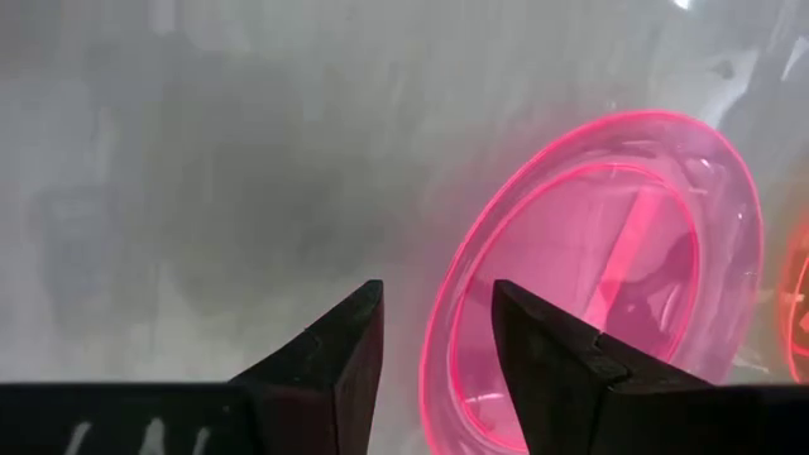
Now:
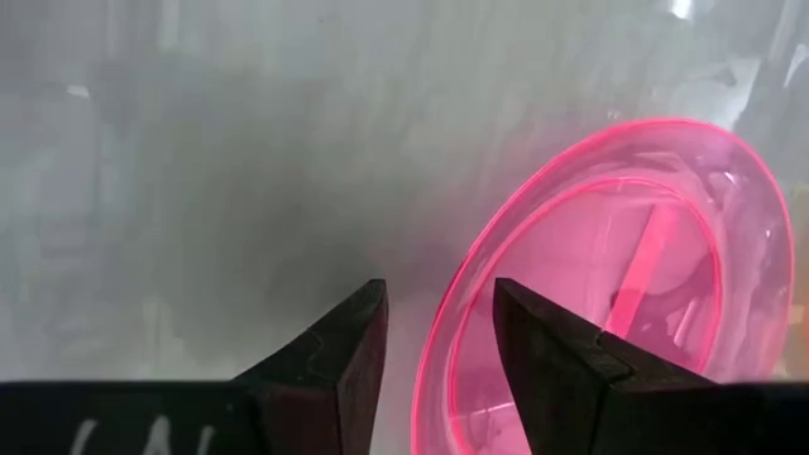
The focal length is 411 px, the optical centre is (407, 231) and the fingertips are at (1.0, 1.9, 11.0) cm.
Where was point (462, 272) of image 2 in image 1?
[459, 256]
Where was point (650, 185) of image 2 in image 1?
[637, 171]
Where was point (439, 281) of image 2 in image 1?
[437, 264]
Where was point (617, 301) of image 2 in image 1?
[601, 282]
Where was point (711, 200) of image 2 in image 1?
[691, 188]
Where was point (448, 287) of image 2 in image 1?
[446, 271]
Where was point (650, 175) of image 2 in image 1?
[635, 161]
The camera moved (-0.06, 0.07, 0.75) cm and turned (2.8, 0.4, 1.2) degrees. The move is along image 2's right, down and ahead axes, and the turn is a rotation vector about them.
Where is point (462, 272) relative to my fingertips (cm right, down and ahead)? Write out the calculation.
Same point in image 1: (459, 256)
Lens distortion: small
With the camera's turn undone = (459, 256) rotated by (-2.8, -0.4, -1.2) degrees = (457, 275)
Disparity in x = 457 - 462 = -5 px, too small to triangulate
Depth by eye ≈ 12.2 cm
Right of the camera = (x - centre x) * depth / focal length = (462 - 407) * 12.2 / 411 = 1.6 cm
Down from the camera = (y - centre y) * depth / focal length = (272 - 231) * 12.2 / 411 = 1.2 cm
From the fingertips = (right, down, depth) - fingertips = (1.6, 1.2, 12.2) - (1.0, 1.9, 11.0) = (0.6, -0.7, 1.2) cm
Between the fingers? maybe
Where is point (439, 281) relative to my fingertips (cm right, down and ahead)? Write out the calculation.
Same point in image 1: (437, 264)
Lens distortion: small
With the camera's turn undone = (437, 264) rotated by (-2.8, -0.4, -1.2) degrees = (435, 284)
Disparity in x = 435 - 439 = -4 px, too small to triangulate
Depth by eye ≈ 12.1 cm
Right of the camera = (x - centre x) * depth / focal length = (439 - 407) * 12.1 / 411 = 0.9 cm
Down from the camera = (y - centre y) * depth / focal length = (281 - 231) * 12.1 / 411 = 1.5 cm
From the fingertips = (right, down, depth) - fingertips = (0.9, 1.5, 12.1) - (1.0, 1.9, 11.0) = (-0.1, -0.4, 1.1) cm
Between the fingers? maybe
